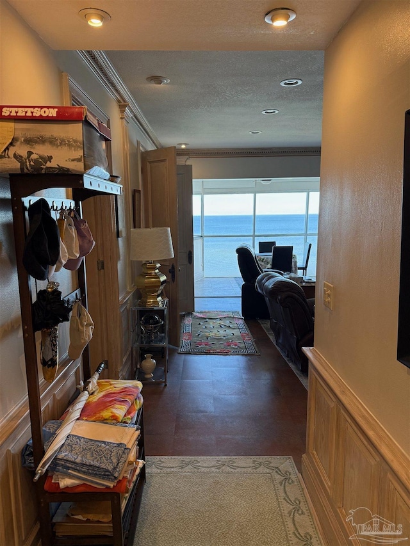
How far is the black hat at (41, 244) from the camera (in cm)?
132.4
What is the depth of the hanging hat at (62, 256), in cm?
144.1
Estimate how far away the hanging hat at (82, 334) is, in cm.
168.7
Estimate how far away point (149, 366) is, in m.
3.598
